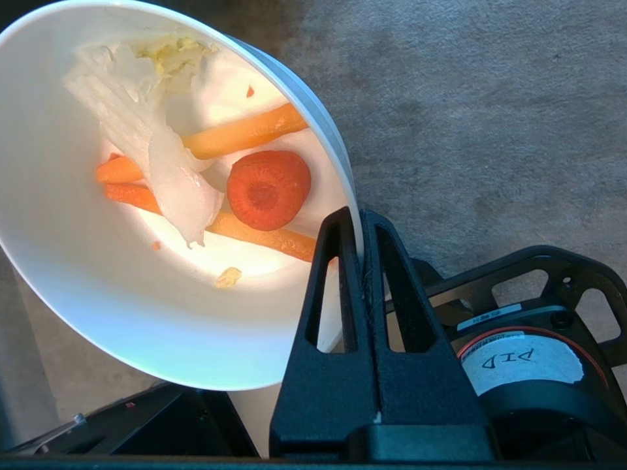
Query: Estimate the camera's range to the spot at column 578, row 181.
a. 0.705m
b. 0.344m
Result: a
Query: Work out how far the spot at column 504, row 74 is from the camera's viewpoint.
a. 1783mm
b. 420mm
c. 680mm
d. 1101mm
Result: c
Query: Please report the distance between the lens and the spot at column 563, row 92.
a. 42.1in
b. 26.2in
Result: b
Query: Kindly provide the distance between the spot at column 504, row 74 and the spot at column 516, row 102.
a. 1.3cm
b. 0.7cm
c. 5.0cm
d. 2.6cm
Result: c
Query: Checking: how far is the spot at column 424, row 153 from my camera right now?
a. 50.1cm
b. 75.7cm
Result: b
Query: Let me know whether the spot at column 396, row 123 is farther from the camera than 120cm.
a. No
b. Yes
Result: a
